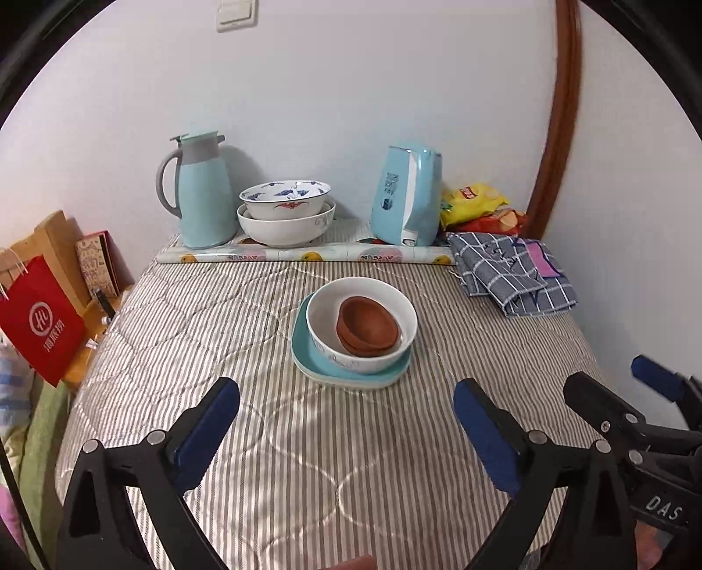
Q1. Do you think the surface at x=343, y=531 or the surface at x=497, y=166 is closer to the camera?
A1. The surface at x=343, y=531.

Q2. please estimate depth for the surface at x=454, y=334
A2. 37.3 cm.

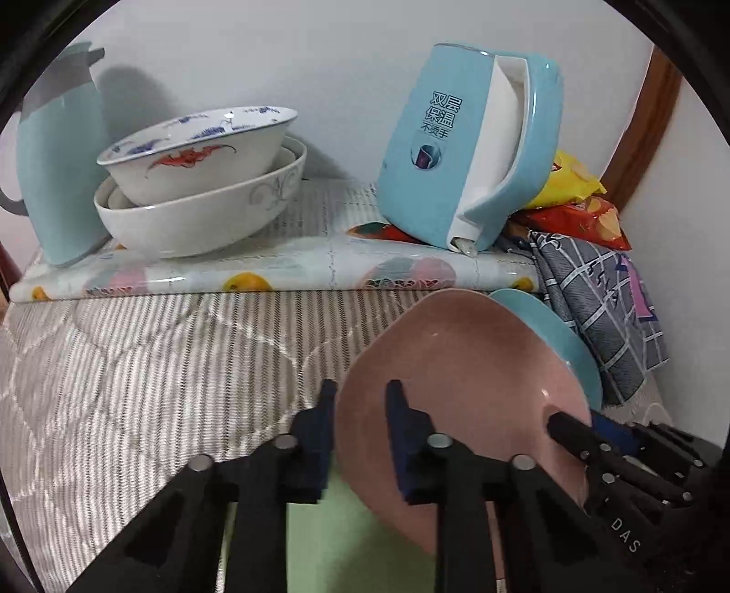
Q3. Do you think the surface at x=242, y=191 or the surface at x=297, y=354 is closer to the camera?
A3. The surface at x=242, y=191.

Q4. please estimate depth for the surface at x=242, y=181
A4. 16.7 cm.

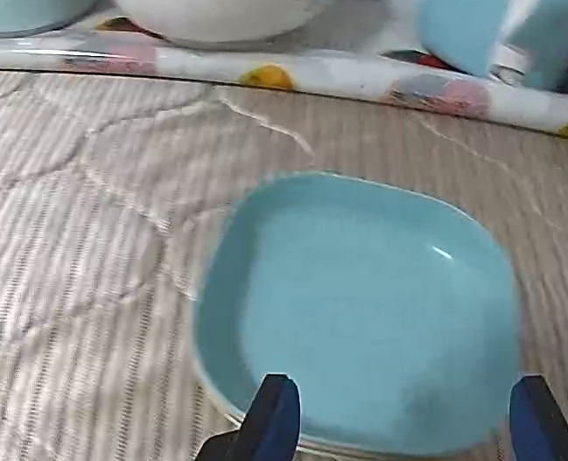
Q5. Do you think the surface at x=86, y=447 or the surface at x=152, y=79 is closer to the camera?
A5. The surface at x=86, y=447.

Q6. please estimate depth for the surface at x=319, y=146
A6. 35.1 cm.

